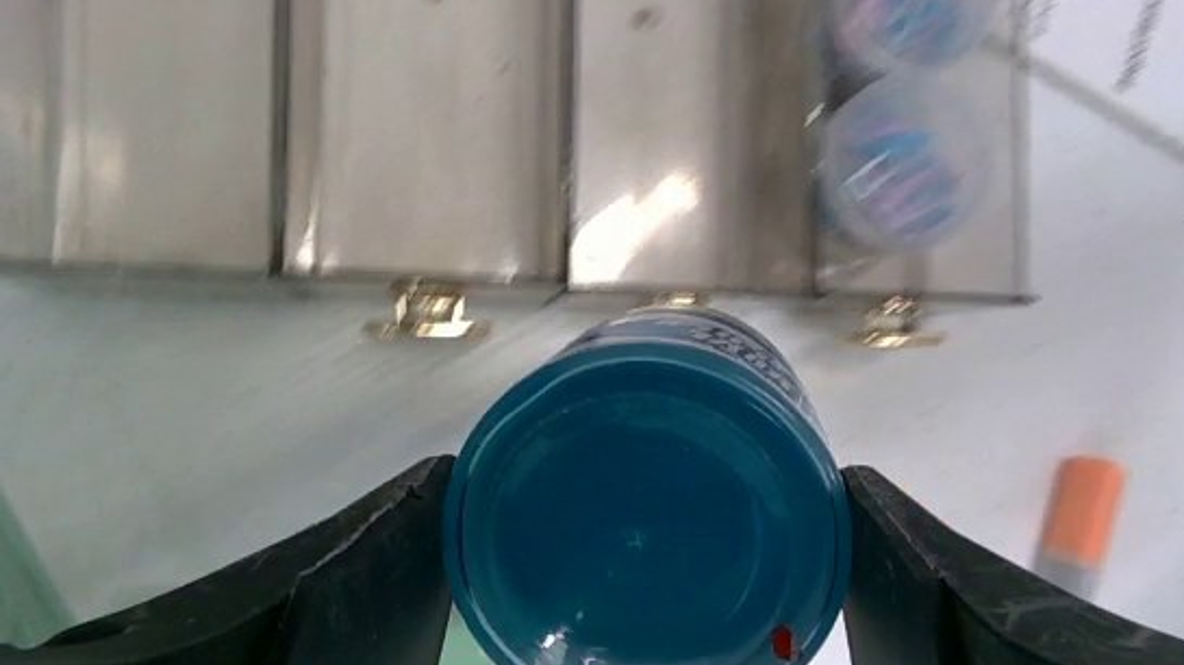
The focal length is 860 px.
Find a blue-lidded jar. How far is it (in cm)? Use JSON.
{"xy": [648, 509], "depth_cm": 12.9}
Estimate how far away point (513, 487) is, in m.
0.129
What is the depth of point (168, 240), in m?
0.286
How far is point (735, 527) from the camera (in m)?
0.129
